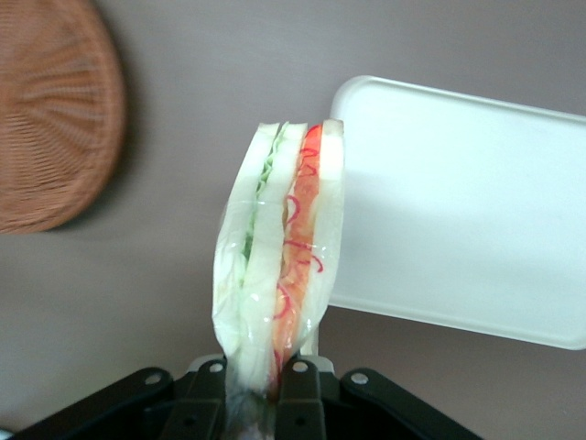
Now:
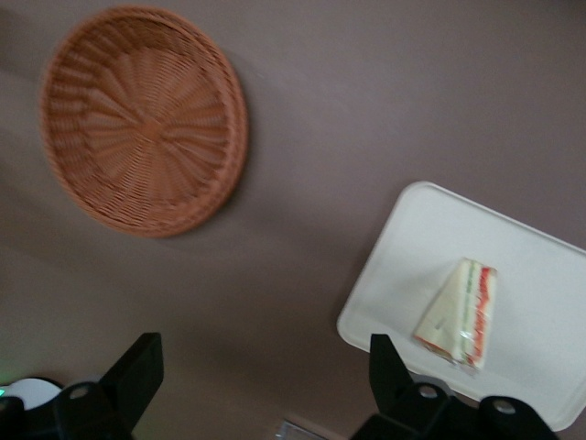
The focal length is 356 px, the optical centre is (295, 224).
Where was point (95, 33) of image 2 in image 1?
out of view
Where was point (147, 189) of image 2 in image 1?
[24, 173]
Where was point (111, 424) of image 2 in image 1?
on the gripper
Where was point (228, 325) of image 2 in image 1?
[177, 316]
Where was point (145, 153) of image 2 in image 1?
[5, 128]
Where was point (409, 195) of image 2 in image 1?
[348, 100]
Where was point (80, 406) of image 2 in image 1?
on the gripper
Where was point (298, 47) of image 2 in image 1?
out of view
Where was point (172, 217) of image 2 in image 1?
[59, 200]
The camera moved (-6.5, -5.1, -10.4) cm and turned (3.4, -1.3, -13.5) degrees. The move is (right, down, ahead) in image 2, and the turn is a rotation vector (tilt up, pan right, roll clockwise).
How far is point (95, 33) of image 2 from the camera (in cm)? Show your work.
In image 1: out of view, so can't triangulate
Depth ≈ 45.5 cm
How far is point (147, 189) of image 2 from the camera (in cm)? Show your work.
In image 1: (24, 173)
Lens distortion: small
Corrected for the turn = (24, 173) rotated by (-3.4, 1.3, 13.5) degrees = (56, 136)
Shift in x = 56 - 147 = -91 px
Pixels from centre = 56 - 295 = -239 px
Depth = (focal length * move right - pixels from centre * move ahead) / shift = (356 * (-6.5) - (-239) * (-10.4)) / (-91) = (-2314 - 2485.6) / (-91) = -4799.6 / (-91) = 52.7 cm
